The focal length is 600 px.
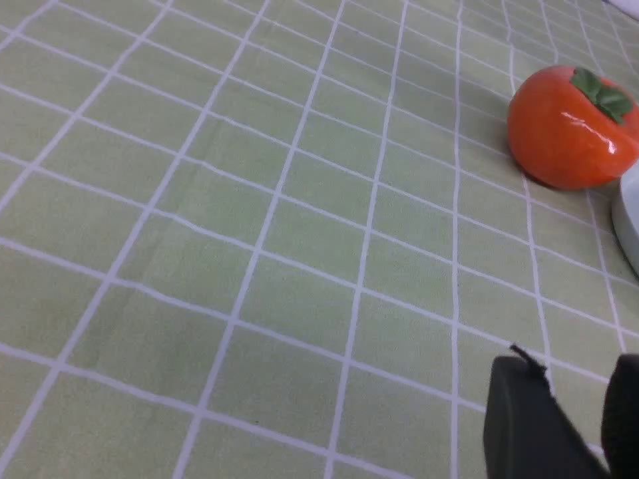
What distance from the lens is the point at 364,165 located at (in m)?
0.32

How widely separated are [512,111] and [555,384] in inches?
6.74

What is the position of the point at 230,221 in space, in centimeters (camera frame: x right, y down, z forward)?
(-3.8, -0.8, 26.1)

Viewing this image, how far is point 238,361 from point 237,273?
1.60 inches

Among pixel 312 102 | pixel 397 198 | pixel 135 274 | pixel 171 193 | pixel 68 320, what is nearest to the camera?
pixel 68 320

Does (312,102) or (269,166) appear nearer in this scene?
(269,166)

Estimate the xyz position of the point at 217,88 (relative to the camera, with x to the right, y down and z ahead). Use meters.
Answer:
(-0.054, -0.080, 0.322)

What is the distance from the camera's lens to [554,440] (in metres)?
0.09

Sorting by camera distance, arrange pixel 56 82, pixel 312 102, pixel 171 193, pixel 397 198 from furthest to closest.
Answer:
pixel 312 102
pixel 397 198
pixel 56 82
pixel 171 193

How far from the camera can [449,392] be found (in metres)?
0.24

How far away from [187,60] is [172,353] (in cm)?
18.2

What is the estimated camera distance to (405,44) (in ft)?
1.44

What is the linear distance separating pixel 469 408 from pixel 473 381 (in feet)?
0.04

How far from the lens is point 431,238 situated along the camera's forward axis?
0.30 m

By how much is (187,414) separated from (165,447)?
0.01 m

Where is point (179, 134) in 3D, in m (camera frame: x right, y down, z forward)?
(-0.066, -0.049, 0.287)

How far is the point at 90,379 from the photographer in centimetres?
19.3

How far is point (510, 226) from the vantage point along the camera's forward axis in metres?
0.33

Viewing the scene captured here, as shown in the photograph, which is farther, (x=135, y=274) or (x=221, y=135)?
(x=221, y=135)

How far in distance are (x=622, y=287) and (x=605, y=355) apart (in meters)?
0.06

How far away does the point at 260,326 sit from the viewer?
230 mm

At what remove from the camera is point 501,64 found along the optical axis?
478 mm

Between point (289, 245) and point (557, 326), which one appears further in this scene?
point (557, 326)
